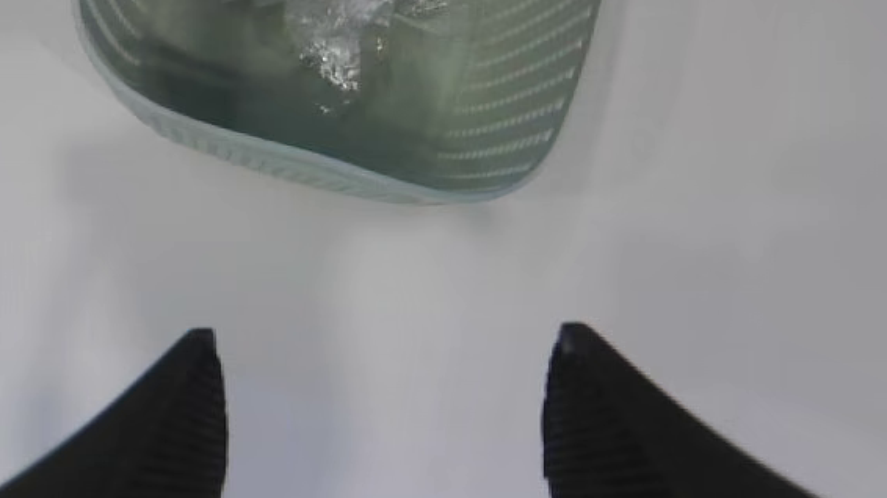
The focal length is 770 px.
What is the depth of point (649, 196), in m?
0.351
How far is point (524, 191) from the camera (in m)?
0.333
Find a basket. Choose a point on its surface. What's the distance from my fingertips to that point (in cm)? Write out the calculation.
Where the fingertips would meet: at (383, 347), depth: about 12.1 cm
Basket: at (513, 140), depth: about 26.6 cm
Forward = object depth - fingertip depth = 26.6 - 12.1 = 14.5 cm
Right of the fingertips: about 4.4 cm
Down from the fingertips: about -4.2 cm
Straight-line distance = sqrt(forward^2 + right^2 + down^2) = sqrt(14.5^2 + 4.4^2 + (-4.2)^2) = 15.7 cm
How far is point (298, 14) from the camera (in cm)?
28.1
